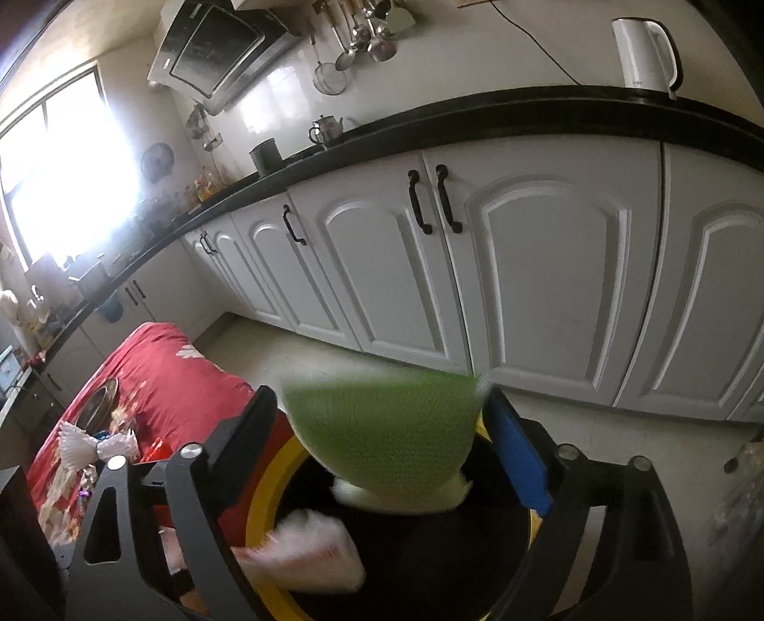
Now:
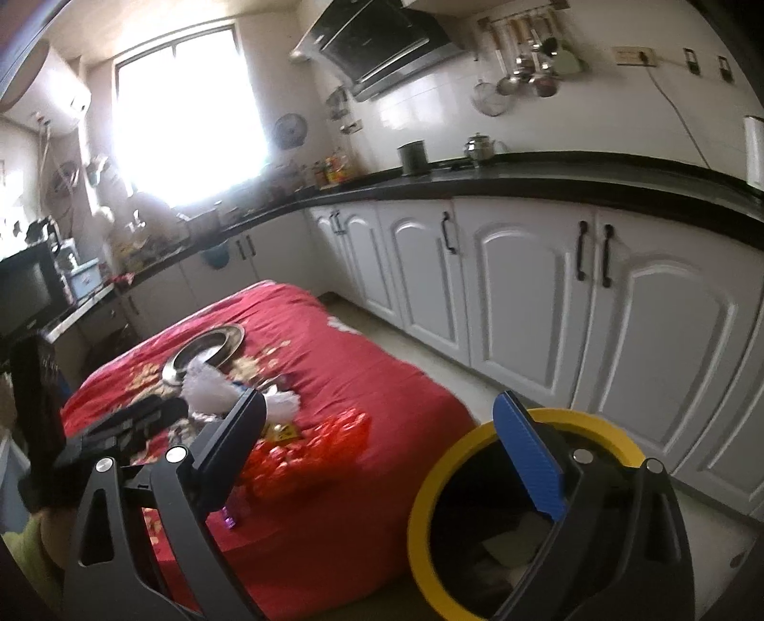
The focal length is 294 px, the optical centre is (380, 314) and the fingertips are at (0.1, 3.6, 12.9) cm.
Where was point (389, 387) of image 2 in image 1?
[212, 406]
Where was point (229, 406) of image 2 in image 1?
[91, 456]
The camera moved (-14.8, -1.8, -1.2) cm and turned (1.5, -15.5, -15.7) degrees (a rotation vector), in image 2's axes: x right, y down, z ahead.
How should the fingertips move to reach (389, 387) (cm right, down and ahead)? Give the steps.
In image 1: (212, 406)
Lens distortion: too large to triangulate
Estimated depth ≈ 34.1 cm
Right of the camera ≈ 1.2 cm
Down from the camera ≈ 8.7 cm
From the fingertips = (right, down, depth) - fingertips = (1.2, 8.7, 34.1) - (0.1, 3.6, 12.9) = (1.1, 5.1, 21.2) cm
Is that point where the fingertips would close? no
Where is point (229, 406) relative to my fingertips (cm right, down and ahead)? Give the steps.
In image 1: (91, 456)
Lens distortion: too large to triangulate
Estimated depth ≈ 28.1 cm
Right of the camera ≈ -16.5 cm
Down from the camera ≈ 10.1 cm
From the fingertips = (right, down, depth) - fingertips = (-16.5, 10.1, 28.1) - (0.1, 3.6, 12.9) = (-16.6, 6.5, 15.2) cm
Is that point where the fingertips would close? no
